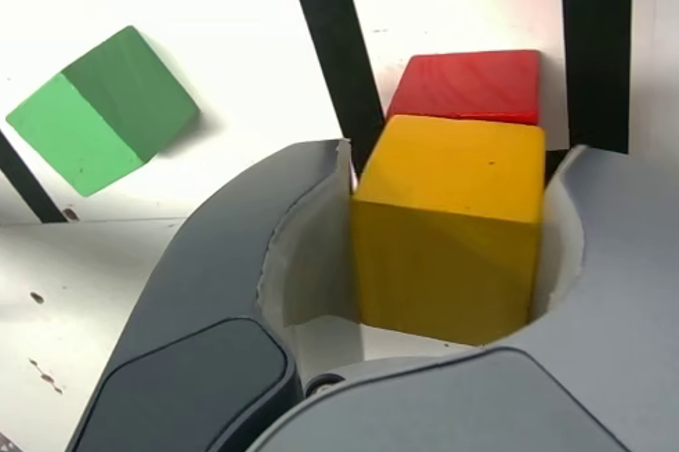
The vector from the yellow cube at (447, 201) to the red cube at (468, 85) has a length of 6.0 cm.
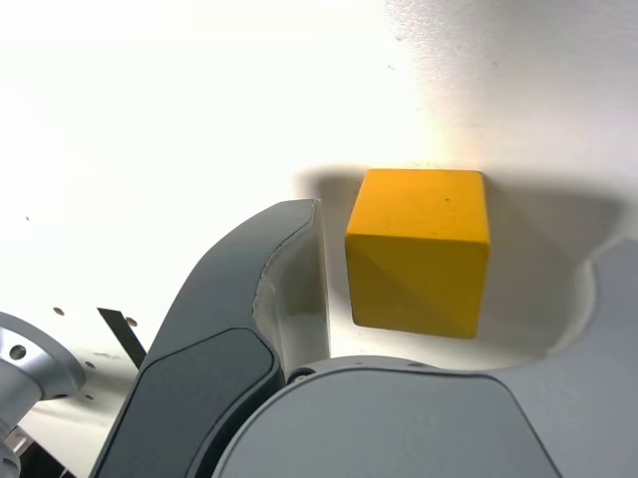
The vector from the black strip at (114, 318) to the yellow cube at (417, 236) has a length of 23.4 cm.
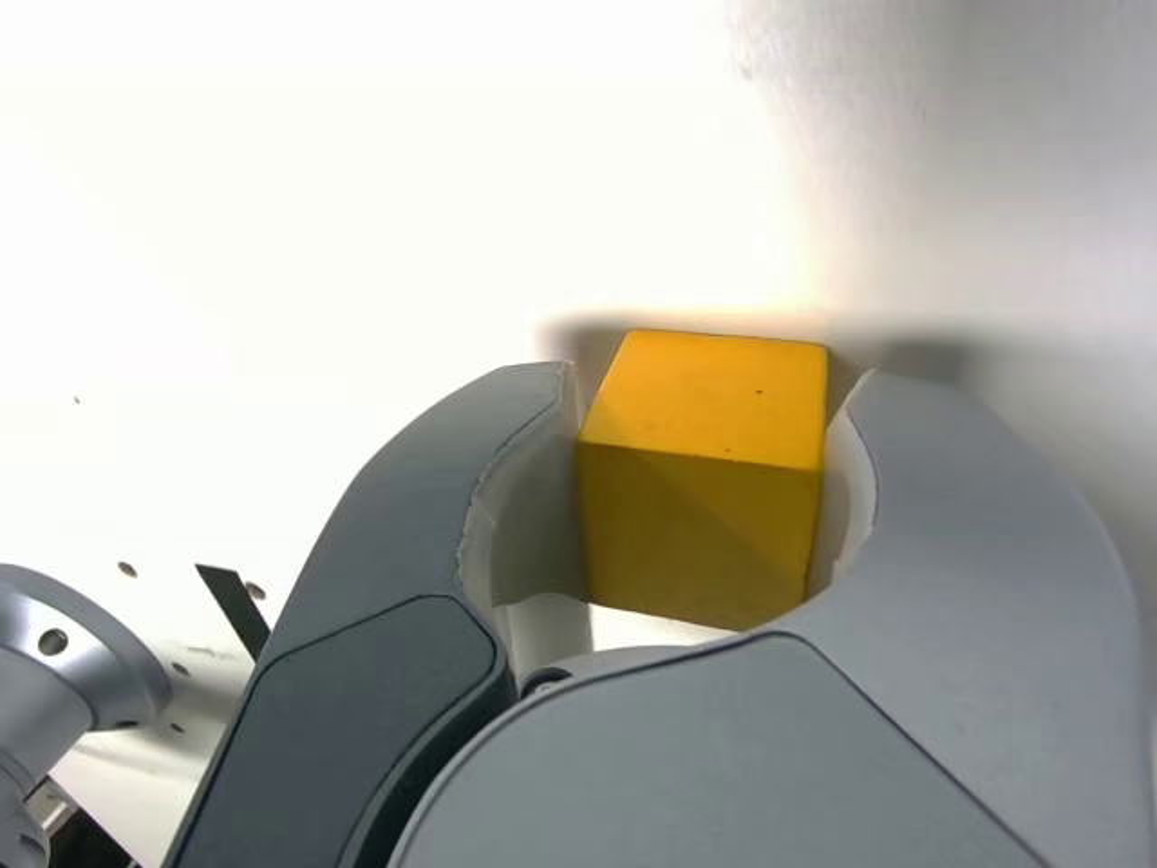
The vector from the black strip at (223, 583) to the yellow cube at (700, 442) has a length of 22.1 cm.
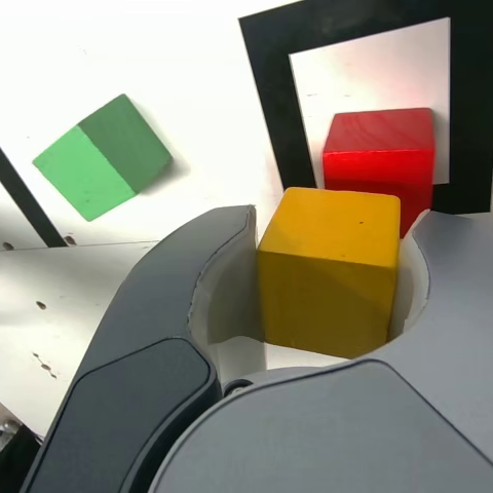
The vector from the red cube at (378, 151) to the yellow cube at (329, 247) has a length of 5.5 cm.
